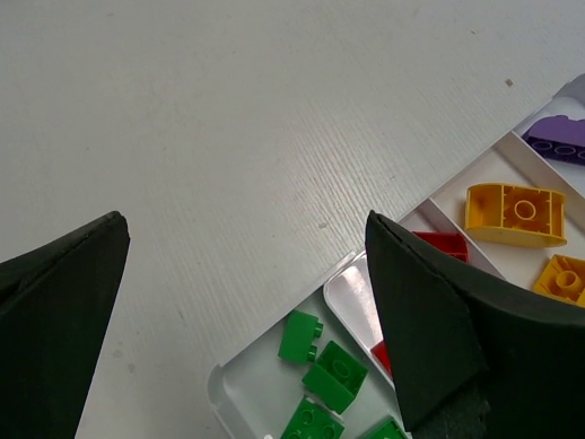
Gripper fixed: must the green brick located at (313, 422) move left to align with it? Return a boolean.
true
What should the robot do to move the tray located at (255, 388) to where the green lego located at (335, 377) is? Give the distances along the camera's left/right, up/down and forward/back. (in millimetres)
right: 53 millimeters, then up: 20 millimeters, then back: 27 millimeters
